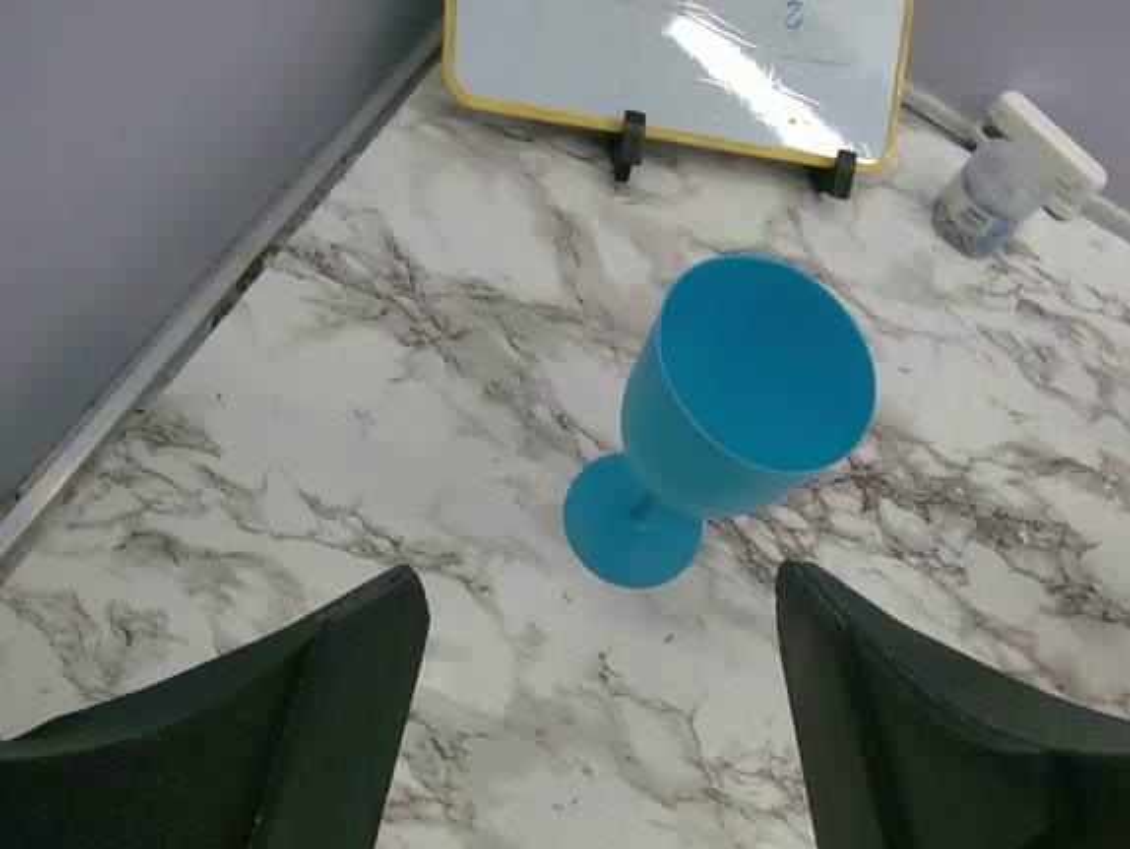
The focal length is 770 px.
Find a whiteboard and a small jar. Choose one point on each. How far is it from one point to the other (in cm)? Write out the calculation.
Whiteboard: pixel (790, 79), depth ≈ 49.0 cm
Small jar: pixel (999, 188), depth ≈ 51.0 cm
Gap across the image ≈ 15.6 cm
Depth gap = 51.0 − 49.0 = 2.0 cm
Total distance = √(gap across the image² + depth gap²) = √(15.6² + 2.0²) = 15.7 cm
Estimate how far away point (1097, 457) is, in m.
0.511
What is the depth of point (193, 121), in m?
0.363
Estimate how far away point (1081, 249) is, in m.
0.589
